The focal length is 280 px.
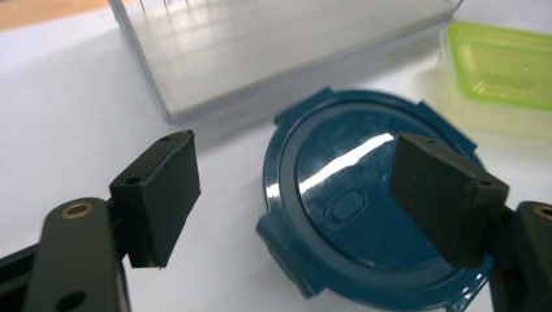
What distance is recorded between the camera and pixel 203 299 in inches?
7.72

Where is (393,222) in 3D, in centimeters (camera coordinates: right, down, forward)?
(6.8, 3.9, 16.3)

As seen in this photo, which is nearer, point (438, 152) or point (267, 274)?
point (438, 152)

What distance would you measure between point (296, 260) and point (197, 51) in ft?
0.78

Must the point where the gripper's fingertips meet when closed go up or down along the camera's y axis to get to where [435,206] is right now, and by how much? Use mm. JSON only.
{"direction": "down", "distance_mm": 20}

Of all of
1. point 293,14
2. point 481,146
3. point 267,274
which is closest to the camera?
point 267,274

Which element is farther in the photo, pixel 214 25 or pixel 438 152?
pixel 214 25

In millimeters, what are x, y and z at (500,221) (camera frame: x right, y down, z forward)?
(58, 17, 72)

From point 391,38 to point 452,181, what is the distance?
31.9cm

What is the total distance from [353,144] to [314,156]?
0.03 meters

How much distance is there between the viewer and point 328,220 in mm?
161

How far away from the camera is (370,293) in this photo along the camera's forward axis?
14.5 cm

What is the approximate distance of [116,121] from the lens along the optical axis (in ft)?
0.86

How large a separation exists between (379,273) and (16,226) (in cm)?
25.6

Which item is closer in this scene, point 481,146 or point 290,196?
point 290,196

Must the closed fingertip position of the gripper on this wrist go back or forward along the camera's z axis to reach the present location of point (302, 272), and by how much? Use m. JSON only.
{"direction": "forward", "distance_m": 0.040}

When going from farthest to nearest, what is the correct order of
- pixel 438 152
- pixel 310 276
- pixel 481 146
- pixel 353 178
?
1. pixel 481 146
2. pixel 353 178
3. pixel 310 276
4. pixel 438 152

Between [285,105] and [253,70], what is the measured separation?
4.9cm

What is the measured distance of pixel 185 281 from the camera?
7.91 inches

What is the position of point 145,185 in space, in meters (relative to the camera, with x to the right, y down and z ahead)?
(-0.034, 0.007, 0.072)

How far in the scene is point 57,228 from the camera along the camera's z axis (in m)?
0.06

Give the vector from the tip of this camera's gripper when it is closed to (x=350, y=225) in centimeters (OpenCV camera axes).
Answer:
(3.8, 4.4, 5.2)

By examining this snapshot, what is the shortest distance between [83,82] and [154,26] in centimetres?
9.4

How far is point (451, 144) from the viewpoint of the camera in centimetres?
19.6

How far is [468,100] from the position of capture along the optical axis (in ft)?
0.80

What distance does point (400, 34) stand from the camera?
349 millimetres

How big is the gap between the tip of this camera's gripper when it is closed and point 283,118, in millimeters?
90
